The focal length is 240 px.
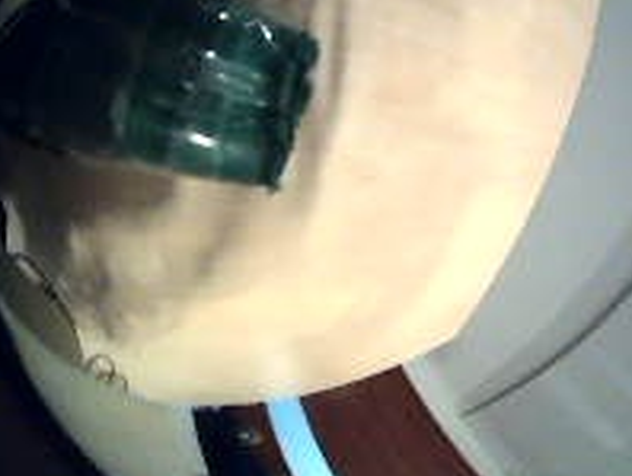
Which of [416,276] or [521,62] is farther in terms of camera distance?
[416,276]

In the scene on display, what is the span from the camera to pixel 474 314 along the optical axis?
79.7 cm

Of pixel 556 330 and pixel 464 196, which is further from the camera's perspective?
pixel 556 330

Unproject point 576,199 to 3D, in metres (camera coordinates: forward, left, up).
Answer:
(0.333, -0.576, 0.035)

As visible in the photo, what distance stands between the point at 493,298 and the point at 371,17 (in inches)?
35.63

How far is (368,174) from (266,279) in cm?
5.7

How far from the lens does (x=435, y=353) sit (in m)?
1.14

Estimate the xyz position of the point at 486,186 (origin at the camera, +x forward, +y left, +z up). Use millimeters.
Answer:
(93, -80, 20)

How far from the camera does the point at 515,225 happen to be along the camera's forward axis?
0.13 meters

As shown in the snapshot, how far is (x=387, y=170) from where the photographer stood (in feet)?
0.25

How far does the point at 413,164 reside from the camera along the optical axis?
76 millimetres

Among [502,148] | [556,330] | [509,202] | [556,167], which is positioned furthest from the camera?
[556,330]

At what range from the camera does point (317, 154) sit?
6.7 cm

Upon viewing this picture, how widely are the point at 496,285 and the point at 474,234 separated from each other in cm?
75.0

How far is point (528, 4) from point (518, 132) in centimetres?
5.9

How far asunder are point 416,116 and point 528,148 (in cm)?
7.8

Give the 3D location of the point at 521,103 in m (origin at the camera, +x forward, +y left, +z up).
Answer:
(0.064, -0.085, 0.053)

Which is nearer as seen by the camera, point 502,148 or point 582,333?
point 502,148

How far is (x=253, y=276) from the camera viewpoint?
9.7 cm

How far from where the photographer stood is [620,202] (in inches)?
8.95

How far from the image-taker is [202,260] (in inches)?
3.43

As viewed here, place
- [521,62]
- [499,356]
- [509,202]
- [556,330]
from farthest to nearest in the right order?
[499,356]
[556,330]
[509,202]
[521,62]
